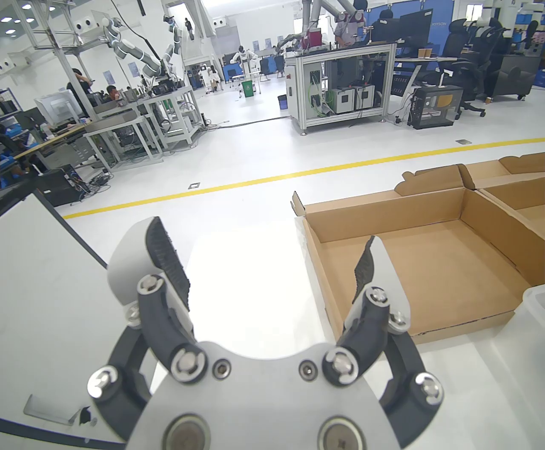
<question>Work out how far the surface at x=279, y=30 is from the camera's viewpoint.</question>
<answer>Approximately 4.660 meters</answer>
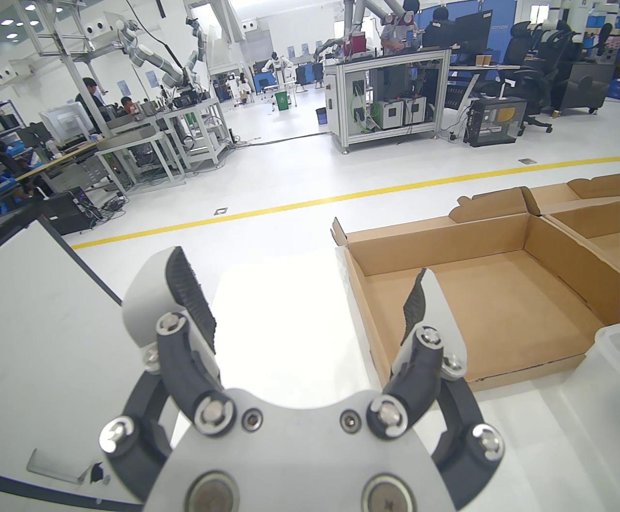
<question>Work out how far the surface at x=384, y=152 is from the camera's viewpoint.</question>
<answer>Approximately 2.656 meters</answer>
